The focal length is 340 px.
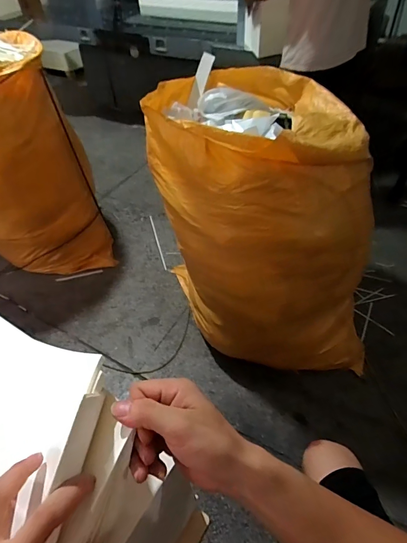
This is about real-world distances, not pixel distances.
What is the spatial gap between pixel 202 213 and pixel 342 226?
440mm

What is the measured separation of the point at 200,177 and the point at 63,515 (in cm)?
86.0

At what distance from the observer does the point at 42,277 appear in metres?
1.958

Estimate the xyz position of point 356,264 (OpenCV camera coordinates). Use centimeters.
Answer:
(51.8, -2.3, 116.6)

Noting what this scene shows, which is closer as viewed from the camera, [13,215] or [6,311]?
[13,215]

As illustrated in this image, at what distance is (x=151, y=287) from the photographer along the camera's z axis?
1.878 meters

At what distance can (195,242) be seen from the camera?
1183 millimetres

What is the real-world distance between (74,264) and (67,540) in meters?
1.773

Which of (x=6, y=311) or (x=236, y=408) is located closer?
(x=236, y=408)

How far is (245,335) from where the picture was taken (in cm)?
140.4

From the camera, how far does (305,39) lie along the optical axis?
59.93 inches

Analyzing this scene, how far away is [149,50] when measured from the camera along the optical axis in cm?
230.2

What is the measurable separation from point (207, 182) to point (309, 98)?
2.144 feet

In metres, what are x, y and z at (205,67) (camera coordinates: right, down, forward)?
(0.009, -0.848, 1.434)

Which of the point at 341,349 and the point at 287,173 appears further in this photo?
the point at 341,349

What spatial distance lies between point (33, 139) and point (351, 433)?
174.9cm

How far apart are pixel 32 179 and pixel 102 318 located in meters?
0.722

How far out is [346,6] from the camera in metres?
1.403

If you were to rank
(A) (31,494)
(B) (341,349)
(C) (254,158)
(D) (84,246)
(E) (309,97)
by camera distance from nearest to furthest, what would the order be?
(A) (31,494) < (C) (254,158) < (E) (309,97) < (B) (341,349) < (D) (84,246)

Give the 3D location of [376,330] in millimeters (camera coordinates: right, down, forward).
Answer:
(839, 285, 1671)

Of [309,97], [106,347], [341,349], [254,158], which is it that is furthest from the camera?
[106,347]

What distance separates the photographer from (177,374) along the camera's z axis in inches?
59.66

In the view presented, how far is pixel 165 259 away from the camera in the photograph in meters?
2.009
